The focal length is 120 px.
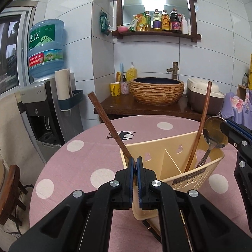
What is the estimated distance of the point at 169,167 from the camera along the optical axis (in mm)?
171

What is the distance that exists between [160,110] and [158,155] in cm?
50.7

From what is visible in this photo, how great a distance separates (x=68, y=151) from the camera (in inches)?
15.28

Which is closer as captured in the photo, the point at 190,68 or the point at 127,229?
the point at 127,229

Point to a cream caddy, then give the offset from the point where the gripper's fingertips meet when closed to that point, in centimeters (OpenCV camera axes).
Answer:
(193, 174), offset (7.1, 1.9, -1.0)

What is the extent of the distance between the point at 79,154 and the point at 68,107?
0.353 m

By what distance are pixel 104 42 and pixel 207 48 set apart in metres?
0.893

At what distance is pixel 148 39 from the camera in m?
0.826

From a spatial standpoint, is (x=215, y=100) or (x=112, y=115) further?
(x=112, y=115)

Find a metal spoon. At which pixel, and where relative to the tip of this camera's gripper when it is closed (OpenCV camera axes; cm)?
[212,131], offset (12.0, -3.2, 1.6)

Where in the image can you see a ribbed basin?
[156,91]

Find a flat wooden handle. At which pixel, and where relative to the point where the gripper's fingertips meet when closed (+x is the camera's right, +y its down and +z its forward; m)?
[111, 128], offset (-0.027, -0.037, 0.009)

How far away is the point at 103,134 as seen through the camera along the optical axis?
47.3 cm

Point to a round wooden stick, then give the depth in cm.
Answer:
[201, 123], 17.3 cm

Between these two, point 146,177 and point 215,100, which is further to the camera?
point 215,100

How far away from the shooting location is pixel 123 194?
0.071 metres

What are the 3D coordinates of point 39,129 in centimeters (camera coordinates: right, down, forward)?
(-67.0, 2.0, 73.6)

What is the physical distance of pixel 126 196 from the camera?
0.228 ft

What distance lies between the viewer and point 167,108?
679 millimetres

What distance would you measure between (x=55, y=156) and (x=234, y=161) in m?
0.638

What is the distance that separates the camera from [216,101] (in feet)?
1.676

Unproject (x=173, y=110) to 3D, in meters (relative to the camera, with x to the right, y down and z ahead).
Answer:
(0.275, -0.094, 0.655)
